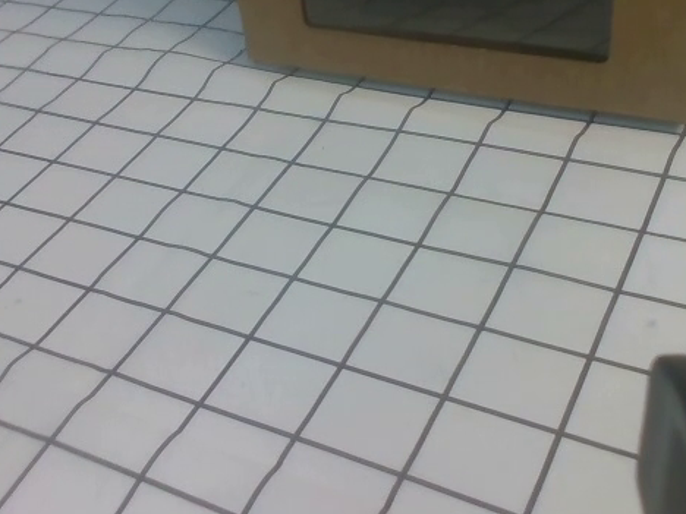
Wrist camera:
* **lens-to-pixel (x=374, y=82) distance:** 21.3 in
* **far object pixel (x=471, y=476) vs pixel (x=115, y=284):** pixel (x=115, y=284)
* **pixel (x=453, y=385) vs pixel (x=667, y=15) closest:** pixel (x=453, y=385)
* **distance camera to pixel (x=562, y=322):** 14.9 in
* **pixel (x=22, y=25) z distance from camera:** 27.0 in
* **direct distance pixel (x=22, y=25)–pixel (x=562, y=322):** 19.7 in
